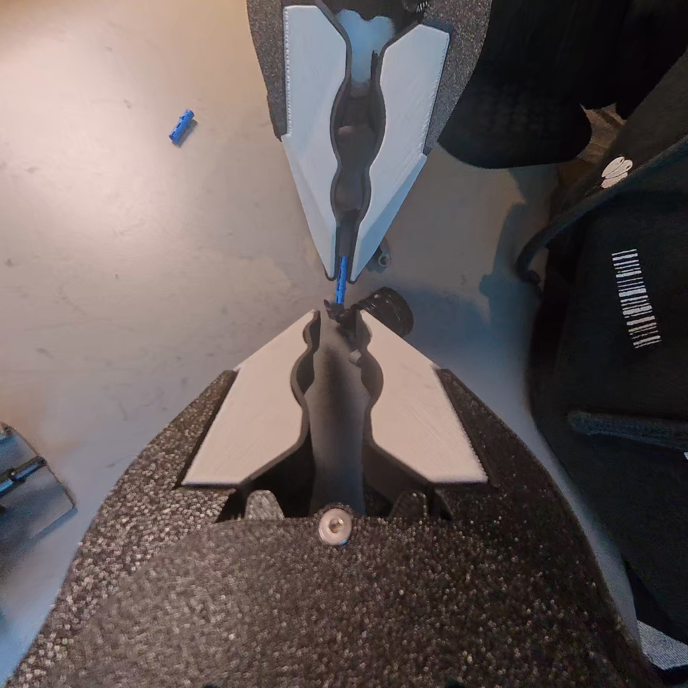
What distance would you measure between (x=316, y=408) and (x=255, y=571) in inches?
4.20

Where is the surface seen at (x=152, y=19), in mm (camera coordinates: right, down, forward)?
(-132, -223, 198)

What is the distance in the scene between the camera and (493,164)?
243 mm

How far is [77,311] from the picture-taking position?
13.7 cm

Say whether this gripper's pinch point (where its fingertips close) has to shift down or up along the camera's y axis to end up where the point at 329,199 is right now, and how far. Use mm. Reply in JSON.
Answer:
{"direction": "up", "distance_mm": 51}

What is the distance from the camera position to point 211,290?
0.16 metres

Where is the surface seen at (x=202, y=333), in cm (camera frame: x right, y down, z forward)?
(-7.3, -0.5, 14.9)

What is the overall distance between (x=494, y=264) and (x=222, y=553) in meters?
0.23

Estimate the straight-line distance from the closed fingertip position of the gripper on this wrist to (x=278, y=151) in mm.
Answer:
131

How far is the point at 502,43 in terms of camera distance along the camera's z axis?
22.4 cm

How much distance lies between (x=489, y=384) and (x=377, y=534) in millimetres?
160

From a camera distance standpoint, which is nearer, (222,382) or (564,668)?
(564,668)

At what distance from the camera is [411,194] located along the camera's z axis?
0.704 feet

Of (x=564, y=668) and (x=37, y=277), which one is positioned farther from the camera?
(x=37, y=277)

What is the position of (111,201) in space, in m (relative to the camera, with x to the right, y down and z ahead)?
(-0.126, -0.077, 0.156)

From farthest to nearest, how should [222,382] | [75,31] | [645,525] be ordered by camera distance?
[75,31] > [645,525] > [222,382]

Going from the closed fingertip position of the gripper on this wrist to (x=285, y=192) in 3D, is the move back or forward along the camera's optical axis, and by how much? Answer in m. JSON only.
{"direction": "forward", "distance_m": 0.034}

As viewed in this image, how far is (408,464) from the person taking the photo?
67 mm

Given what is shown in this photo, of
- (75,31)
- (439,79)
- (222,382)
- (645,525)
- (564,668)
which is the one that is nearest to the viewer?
(564,668)

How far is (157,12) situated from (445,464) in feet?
1.08

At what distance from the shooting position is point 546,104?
9.87 inches

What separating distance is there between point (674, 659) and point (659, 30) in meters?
0.47

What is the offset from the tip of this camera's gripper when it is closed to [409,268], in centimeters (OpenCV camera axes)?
(4.4, -3.7, 4.2)

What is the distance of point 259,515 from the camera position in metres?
0.06

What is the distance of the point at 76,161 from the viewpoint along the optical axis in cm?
15.7

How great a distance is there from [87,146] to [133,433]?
0.530ft
